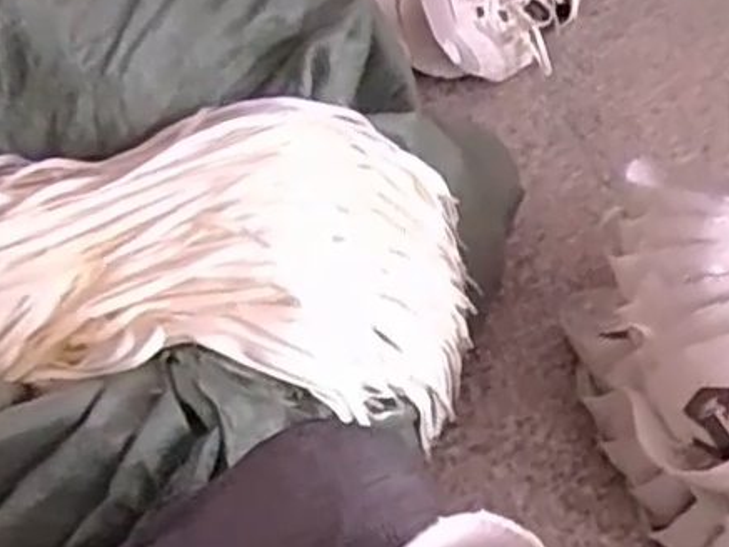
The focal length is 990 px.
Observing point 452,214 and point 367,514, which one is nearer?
point 367,514

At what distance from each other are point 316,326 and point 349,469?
0.743ft

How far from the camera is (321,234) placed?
2.365 ft

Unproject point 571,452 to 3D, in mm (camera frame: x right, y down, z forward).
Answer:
(201, 173, 961)

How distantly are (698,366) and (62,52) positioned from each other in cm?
50.3

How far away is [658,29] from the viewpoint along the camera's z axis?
4.243 ft

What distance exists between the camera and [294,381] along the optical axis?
0.677 m

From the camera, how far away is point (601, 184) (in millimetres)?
1144

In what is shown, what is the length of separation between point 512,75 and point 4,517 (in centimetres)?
83.7

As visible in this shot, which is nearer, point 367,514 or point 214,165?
point 367,514

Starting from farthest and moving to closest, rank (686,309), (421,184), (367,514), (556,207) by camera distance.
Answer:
(556,207)
(421,184)
(686,309)
(367,514)

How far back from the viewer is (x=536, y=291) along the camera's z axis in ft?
3.449

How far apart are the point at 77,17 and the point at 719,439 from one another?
56.2cm

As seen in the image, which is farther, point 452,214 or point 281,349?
point 452,214

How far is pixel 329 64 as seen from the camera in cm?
76.0

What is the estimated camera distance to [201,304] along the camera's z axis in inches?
26.99

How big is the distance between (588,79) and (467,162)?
1.038 ft

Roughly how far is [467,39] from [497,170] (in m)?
0.241

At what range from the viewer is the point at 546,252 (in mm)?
1093

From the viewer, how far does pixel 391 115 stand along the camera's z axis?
2.667 feet

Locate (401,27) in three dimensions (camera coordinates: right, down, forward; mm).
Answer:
(45, -304, 1199)

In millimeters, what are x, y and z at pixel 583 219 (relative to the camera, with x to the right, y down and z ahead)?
(251, -62, 1117)

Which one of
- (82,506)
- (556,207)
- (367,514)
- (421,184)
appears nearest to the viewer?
(367,514)
